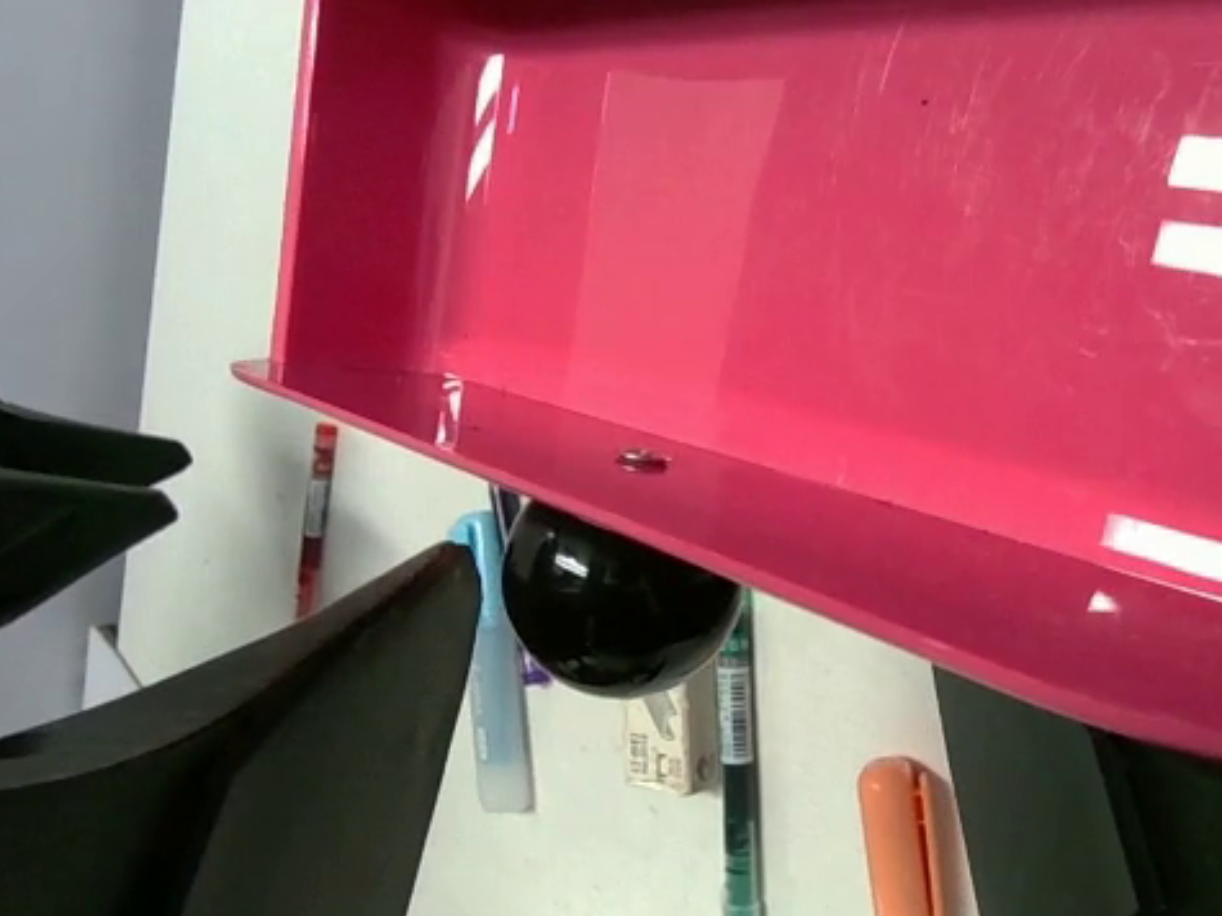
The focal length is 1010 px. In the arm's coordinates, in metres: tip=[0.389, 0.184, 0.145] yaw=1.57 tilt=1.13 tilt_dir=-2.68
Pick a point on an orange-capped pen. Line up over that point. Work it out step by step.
Orange-capped pen: at (893, 788)
Going straight down, the gripper lands at: (701, 569)
Error right in the image ≈ -0.046 m, after correcting for the viewing angle (in raw pixels, the point is right of the landing spot)
Error up in the image ≈ -0.062 m
Image right, in the arm's axes = (cos(yaw), sin(yaw)) = (cos(1.57), sin(1.57)) = (0.001, 1.000)
Image up, in the arm's axes = (-sin(yaw), cos(yaw)) = (-1.000, 0.001)
Move = error right × image right + error up × image up = -0.046 × (0.001, 1.000) + (-0.062) × (-1.000, 0.001) = (0.062, -0.046) m
New position = tip + move = (0.389, 0.184) + (0.062, -0.046) = (0.451, 0.138) m
Distance to move = √(0.062² + (-0.046)²) = 0.077 m
Lined up to begin with (within 0.02 m)? 0.077 ≥ 0.02, so no
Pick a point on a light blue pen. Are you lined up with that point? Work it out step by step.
Light blue pen: at (495, 667)
Going straight down, the gripper lands at: (701, 569)
Error right in the image ≈ -0.238 m
Error up in the image ≈ -0.052 m
Image right, in the arm's axes = (cos(yaw), sin(yaw)) = (cos(1.57), sin(1.57)) = (0.001, 1.000)
Image up, in the arm's axes = (-sin(yaw), cos(yaw)) = (-1.000, 0.001)
Move = error right × image right + error up × image up = -0.238 × (0.001, 1.000) + (-0.052) × (-1.000, 0.001) = (0.052, -0.238) m
New position = tip + move = (0.389, 0.184) + (0.052, -0.238) = (0.441, -0.054) m
Distance to move = √(0.052² + (-0.238)²) = 0.244 m
Lined up (within 0.02 m)? 0.244 ≥ 0.02, so no
